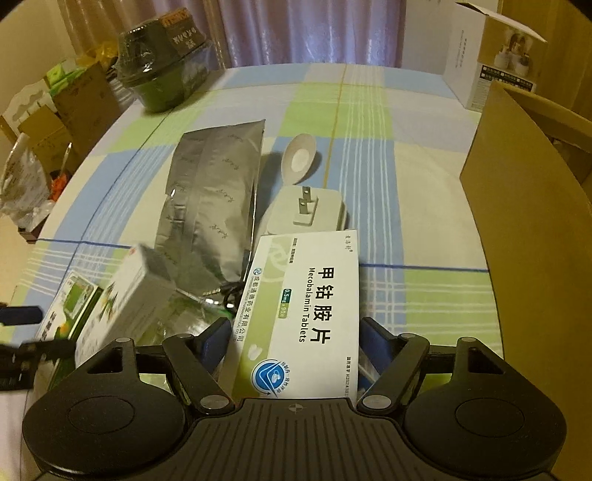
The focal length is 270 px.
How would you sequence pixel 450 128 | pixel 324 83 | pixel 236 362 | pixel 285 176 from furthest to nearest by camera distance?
pixel 324 83 > pixel 450 128 > pixel 285 176 > pixel 236 362

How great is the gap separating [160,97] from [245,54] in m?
1.010

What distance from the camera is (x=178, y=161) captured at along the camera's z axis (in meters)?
0.218

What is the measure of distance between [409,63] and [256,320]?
1290mm

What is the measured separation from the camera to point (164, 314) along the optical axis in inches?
7.01

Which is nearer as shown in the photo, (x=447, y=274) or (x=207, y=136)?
(x=447, y=274)

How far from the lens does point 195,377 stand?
0.069 meters

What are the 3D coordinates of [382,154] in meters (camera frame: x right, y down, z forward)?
(0.100, -0.118, 0.291)

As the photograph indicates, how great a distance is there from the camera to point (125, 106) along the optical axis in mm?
1034

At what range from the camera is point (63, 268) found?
0.818 feet

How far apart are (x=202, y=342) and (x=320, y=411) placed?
0.205 feet

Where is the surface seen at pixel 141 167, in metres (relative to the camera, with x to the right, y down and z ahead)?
(-0.209, -0.122, 0.324)

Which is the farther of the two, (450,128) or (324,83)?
(324,83)

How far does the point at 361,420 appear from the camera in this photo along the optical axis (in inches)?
2.05

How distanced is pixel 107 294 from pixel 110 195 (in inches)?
8.30

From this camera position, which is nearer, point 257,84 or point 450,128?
point 450,128

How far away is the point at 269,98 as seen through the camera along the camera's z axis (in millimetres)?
382

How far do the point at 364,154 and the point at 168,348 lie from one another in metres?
0.282

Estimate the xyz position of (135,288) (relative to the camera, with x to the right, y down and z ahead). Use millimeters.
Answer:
(-97, 19, 150)

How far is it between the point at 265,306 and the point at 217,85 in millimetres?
474

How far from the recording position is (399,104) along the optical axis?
1.160 feet

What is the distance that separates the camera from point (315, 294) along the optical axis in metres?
0.139

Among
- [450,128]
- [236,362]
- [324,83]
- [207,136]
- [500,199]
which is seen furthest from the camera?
[324,83]
